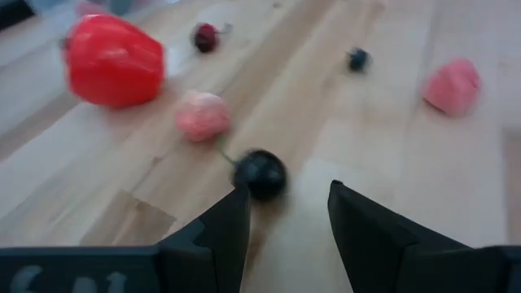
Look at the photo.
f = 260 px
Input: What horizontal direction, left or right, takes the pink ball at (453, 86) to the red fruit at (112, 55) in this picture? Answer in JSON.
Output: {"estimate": "left"}
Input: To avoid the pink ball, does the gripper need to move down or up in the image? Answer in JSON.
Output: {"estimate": "down"}
